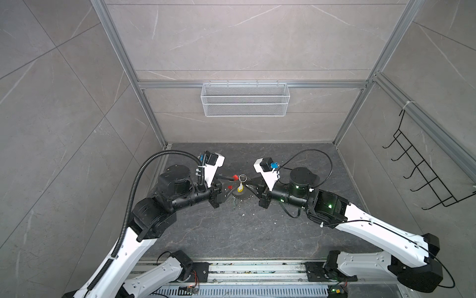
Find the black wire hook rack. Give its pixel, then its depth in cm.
(432, 181), 63.9 cm
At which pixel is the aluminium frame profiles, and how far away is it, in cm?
(435, 120), 64.0 cm
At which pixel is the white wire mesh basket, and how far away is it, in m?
(270, 101), 0.900 m
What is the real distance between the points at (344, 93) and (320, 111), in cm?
15.0
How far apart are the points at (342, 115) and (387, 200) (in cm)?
53.1
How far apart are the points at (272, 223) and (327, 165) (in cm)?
52.0
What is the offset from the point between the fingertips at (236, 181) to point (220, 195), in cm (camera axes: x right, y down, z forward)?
-4.2, 2.9, -7.0
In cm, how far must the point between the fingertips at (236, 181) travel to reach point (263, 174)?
10.5
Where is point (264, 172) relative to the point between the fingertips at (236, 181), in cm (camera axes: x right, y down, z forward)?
8.0, -3.5, -6.7
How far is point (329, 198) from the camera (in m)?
0.471
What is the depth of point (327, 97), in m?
1.009
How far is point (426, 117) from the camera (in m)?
0.652
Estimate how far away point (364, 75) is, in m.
0.923
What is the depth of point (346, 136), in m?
1.193
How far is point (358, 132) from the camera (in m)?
1.053
